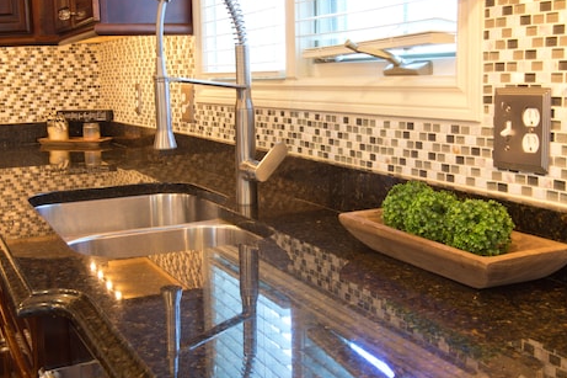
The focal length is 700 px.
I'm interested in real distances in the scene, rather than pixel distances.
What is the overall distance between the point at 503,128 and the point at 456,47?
186 mm

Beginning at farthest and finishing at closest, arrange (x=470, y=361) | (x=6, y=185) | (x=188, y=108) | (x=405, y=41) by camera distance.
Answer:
(x=188, y=108) > (x=6, y=185) > (x=405, y=41) > (x=470, y=361)

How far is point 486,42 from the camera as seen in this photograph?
1.17 m

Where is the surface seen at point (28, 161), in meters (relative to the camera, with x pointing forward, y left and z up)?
(2.75, 1.00, 0.11)

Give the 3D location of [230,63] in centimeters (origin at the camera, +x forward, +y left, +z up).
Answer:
(238, 18, 43)

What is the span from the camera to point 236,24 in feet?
5.65

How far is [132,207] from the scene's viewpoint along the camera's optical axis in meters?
2.02

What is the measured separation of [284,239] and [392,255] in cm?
28

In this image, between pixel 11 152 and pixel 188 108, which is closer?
pixel 188 108

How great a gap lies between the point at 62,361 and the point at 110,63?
8.23ft

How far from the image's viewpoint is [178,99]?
2.65 m

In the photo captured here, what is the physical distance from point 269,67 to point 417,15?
0.64 metres

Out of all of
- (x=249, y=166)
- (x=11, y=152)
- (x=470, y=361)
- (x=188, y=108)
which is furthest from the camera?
(x=11, y=152)

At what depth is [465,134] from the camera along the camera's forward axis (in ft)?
4.06

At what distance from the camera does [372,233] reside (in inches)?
46.7

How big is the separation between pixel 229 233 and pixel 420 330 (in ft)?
2.59

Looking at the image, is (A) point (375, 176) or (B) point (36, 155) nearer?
(A) point (375, 176)

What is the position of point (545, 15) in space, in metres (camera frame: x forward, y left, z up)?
(1.05, -0.39, 0.26)

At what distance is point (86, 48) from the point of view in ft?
11.9

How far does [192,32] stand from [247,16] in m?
0.37

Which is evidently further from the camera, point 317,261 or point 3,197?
point 3,197

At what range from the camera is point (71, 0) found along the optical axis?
2590 mm

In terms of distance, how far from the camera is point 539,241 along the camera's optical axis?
103 cm
